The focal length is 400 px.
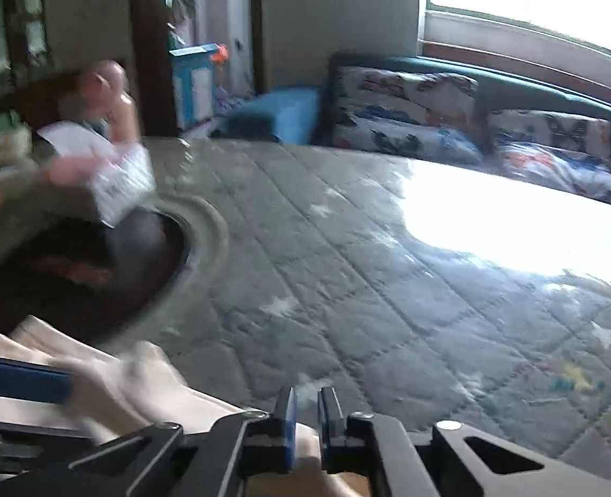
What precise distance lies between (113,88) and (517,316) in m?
0.54

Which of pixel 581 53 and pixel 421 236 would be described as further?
pixel 581 53

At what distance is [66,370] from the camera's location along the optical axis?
0.541 ft

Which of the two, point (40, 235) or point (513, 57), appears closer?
point (40, 235)

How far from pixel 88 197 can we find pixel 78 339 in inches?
6.85

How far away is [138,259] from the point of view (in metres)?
0.32

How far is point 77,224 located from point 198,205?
0.14 meters

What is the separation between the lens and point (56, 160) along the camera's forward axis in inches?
14.90

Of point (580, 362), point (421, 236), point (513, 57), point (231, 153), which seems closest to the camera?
point (580, 362)

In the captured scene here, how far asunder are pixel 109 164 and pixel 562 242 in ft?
1.49

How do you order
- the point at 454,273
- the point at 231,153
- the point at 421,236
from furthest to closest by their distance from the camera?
the point at 231,153 → the point at 421,236 → the point at 454,273

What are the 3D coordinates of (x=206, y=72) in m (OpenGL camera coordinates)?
(-0.833, 1.541, -3.136)

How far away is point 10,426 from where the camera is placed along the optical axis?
0.10 m

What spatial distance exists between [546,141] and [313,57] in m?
1.15

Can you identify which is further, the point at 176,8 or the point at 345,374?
the point at 176,8

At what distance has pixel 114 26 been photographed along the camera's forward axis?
6.457ft

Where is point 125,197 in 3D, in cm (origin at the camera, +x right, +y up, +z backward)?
(-18.9, 5.8, -39.1)

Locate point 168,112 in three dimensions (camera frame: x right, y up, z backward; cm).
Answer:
(-86.8, 89.6, -236.1)

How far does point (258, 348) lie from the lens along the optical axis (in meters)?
0.22

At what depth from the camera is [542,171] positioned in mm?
1285

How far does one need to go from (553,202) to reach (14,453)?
0.52m

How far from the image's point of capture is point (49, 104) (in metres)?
2.01

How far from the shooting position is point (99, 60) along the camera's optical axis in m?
2.09
